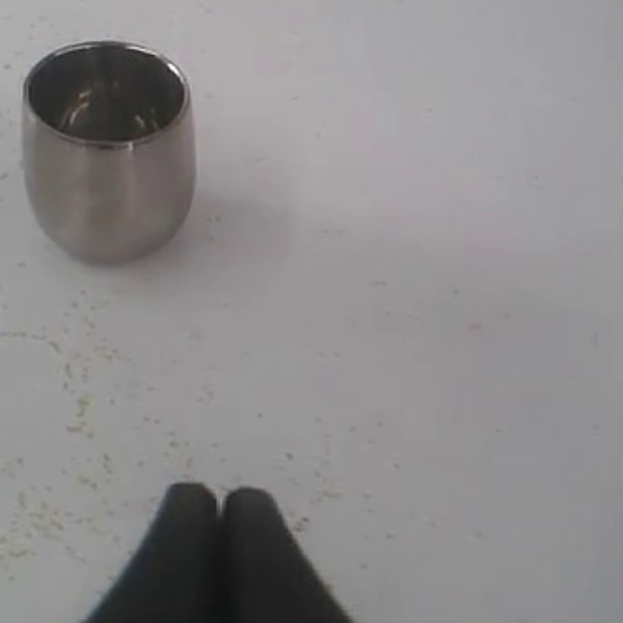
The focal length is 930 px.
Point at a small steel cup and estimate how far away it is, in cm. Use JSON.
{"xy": [106, 117], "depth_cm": 40.6}
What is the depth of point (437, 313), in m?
0.406
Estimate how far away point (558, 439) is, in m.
0.368
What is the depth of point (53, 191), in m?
0.375
